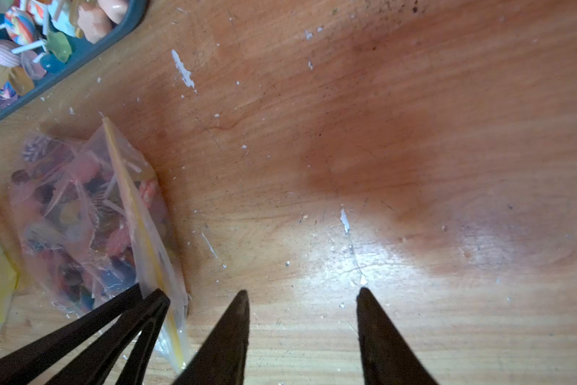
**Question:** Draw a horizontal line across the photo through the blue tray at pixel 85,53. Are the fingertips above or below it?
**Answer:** below

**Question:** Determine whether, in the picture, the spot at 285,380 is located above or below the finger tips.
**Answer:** below

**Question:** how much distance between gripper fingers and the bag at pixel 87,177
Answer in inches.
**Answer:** 8.2

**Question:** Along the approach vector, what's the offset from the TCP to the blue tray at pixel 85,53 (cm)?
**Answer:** 13.2

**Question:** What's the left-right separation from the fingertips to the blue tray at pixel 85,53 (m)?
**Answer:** 0.166 left

